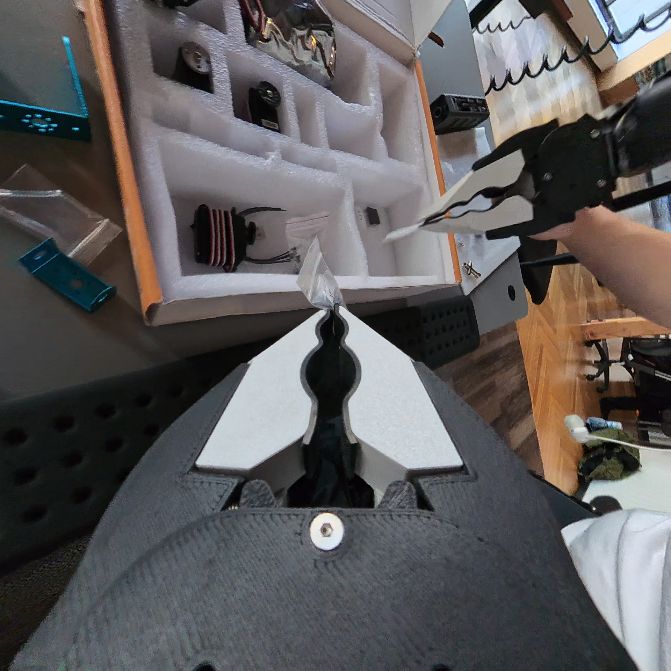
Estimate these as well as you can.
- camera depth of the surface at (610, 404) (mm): 3352
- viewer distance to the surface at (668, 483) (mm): 2553
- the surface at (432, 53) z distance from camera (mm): 539
